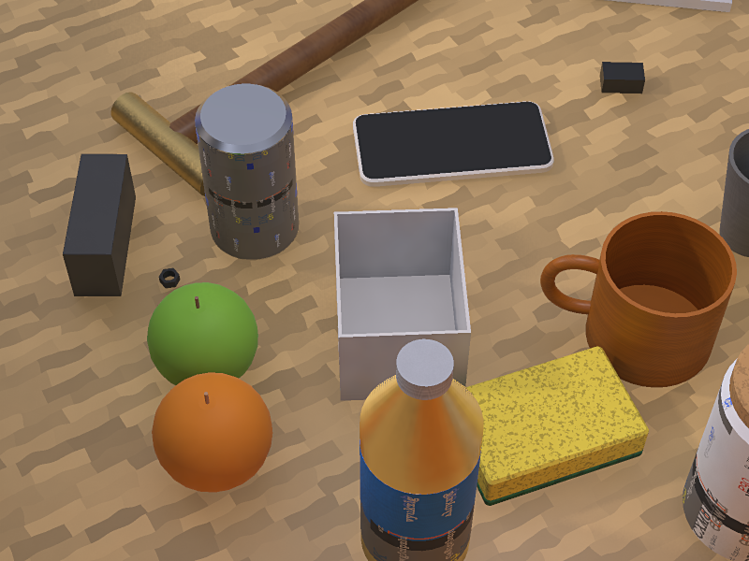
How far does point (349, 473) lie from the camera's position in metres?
0.91

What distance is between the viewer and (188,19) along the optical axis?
1.18m

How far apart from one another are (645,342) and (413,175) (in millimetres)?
241

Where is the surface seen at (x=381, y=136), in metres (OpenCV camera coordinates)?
(0.005, -0.113, 1.082)

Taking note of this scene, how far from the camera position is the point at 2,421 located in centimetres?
93.1

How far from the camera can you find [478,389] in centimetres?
91.1

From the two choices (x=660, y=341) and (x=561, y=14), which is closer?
(x=660, y=341)

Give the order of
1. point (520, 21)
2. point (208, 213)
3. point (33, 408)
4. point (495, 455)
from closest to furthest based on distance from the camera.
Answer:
1. point (495, 455)
2. point (33, 408)
3. point (208, 213)
4. point (520, 21)

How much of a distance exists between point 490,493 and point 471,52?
42.4cm

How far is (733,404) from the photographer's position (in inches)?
30.63

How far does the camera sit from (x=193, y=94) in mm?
1120

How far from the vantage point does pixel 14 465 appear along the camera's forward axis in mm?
910

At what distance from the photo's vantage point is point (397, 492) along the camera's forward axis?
769mm

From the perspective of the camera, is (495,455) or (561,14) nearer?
(495,455)

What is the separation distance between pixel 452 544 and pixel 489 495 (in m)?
0.06

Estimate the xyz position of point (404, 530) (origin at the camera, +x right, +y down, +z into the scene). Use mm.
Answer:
(18, 145, 802)

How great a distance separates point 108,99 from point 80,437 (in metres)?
0.32
